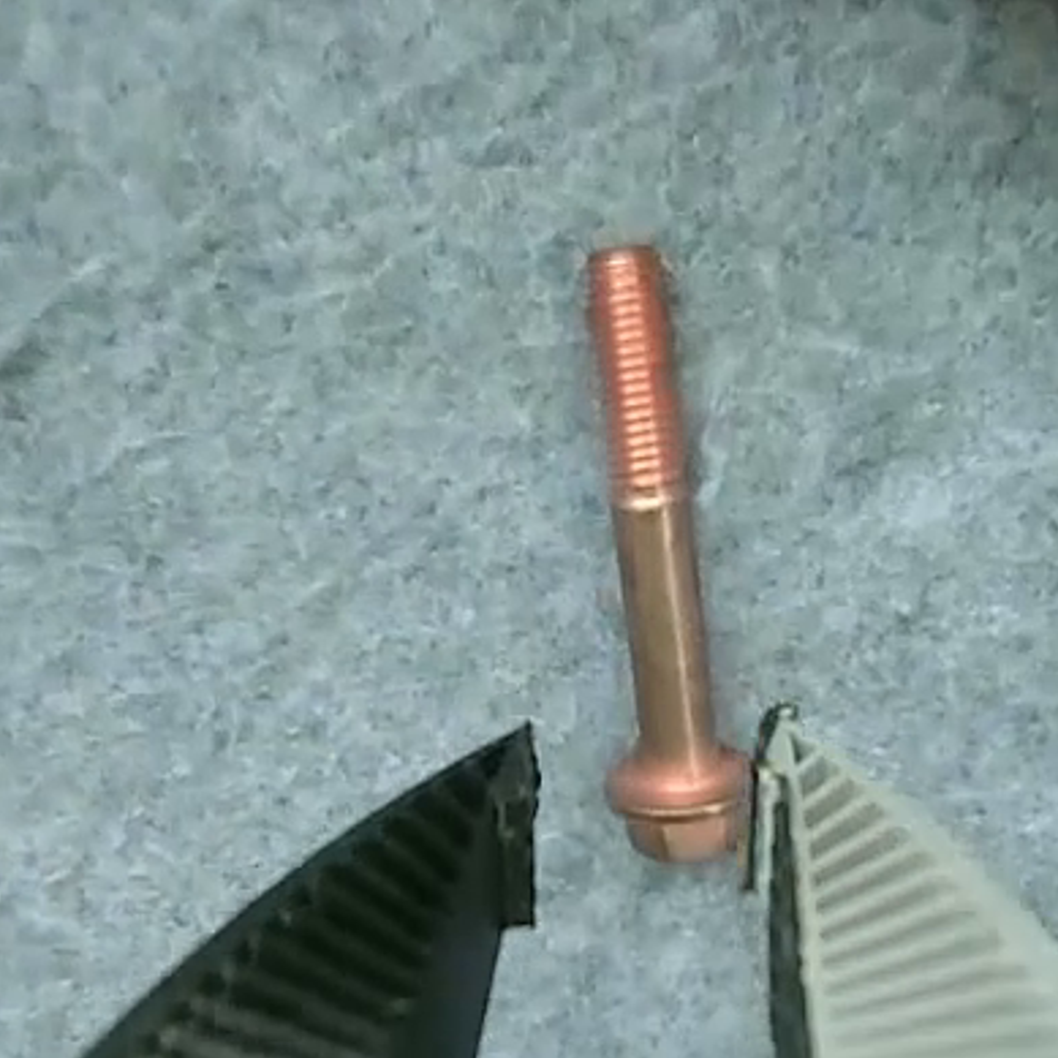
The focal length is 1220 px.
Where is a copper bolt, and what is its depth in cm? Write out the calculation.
Pixel: (654, 537)
Endpoints: (652, 247), (679, 861)
Size in the image = sqrt((679 - 652)^2 + (861 - 247)^2) = 615 px
Real size ≈ 7.4 cm
Distance from the camera = focal length * real size / size in the image = 1220 * 7.4 / 615 = 14.7 cm
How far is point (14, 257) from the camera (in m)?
0.15
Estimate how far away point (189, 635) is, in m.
0.17
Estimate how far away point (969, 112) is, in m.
0.14
